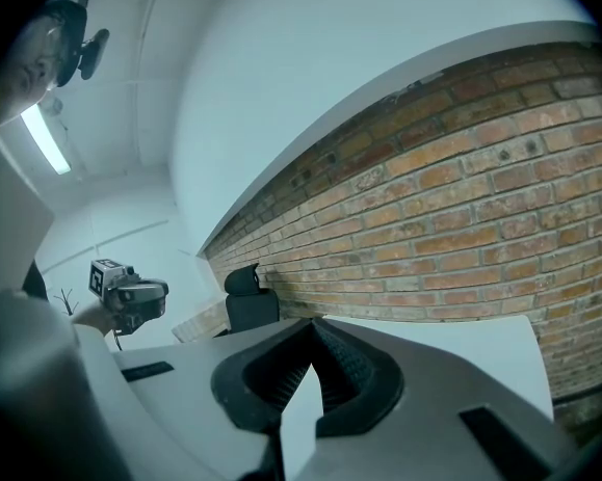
### How far from the camera would you say pixel (310, 130) is? Use cm. A rough figure will do. Write numbers in words.
thirty-seven centimetres

### Depth reading at pixel (308, 177)? Use cm. A rough figure will do. Write numbers in words.
fifty-seven centimetres

### I need the actual distance from pixel (352, 138) to pixel (430, 344), not the on-screen one. Use cm. A rough figure will do. Write numbers in words.
sixty-seven centimetres

### Does pixel (365, 243) sit beyond the 90 centimetres mark from the camera?
no

### Say the depth of pixel (307, 101). Use cm. A rough figure will do. Write numbers in words.
thirty-two centimetres

### Answer this for the image: pixel (282, 197) closer to the camera than pixel (352, 138)?
no

